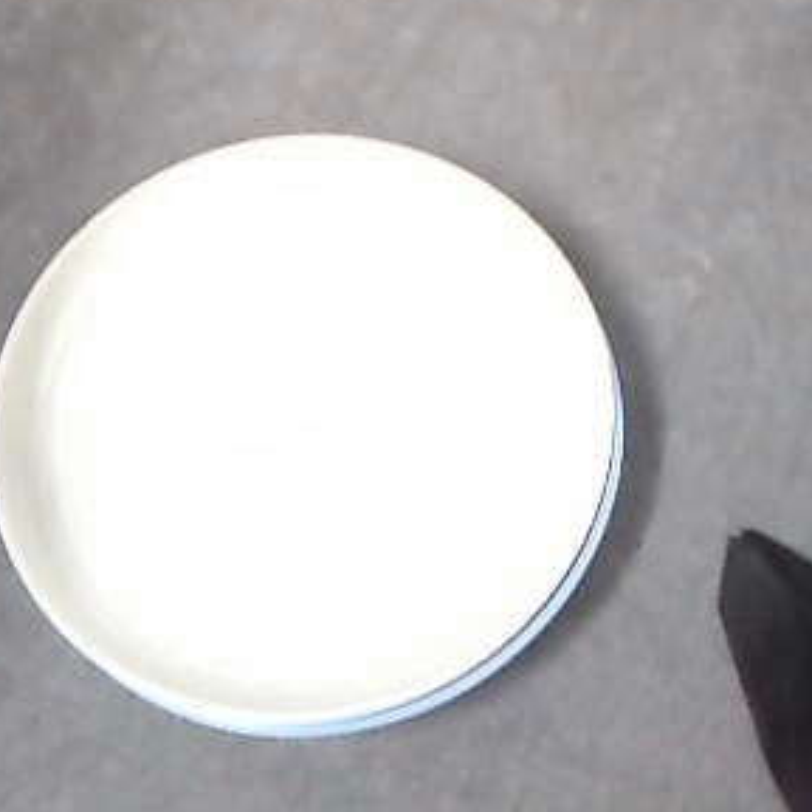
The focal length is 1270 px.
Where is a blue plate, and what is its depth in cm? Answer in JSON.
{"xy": [601, 497], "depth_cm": 38.5}
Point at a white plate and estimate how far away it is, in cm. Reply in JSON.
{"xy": [303, 432], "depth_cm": 43.3}
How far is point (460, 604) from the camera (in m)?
0.392
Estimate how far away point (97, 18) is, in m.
0.569
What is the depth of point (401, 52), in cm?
52.0
